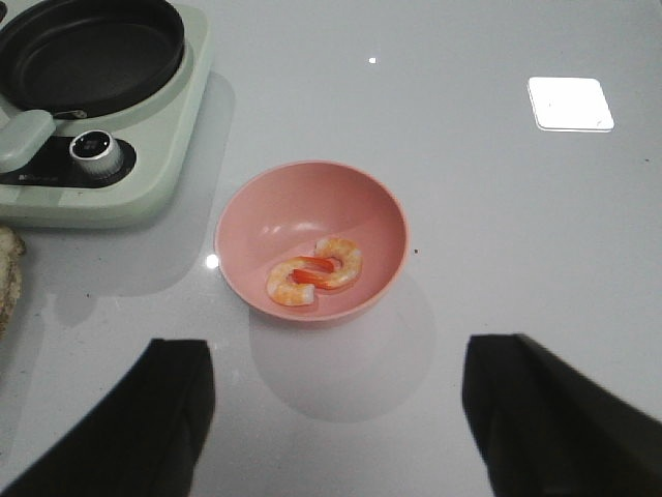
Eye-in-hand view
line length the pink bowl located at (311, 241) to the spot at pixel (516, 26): 380 mm
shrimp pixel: (342, 271)
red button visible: False
